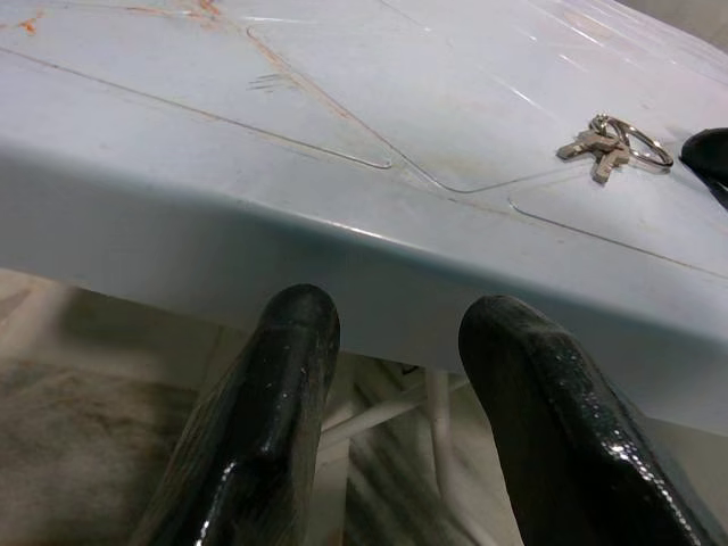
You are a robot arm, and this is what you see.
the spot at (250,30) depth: 0.166 meters
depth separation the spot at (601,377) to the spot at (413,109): 0.097 meters
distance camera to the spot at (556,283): 0.121 meters
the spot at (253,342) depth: 0.078 meters
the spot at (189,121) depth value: 0.116 meters
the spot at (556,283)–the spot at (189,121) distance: 0.103 meters
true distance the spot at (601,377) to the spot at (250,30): 0.163 meters
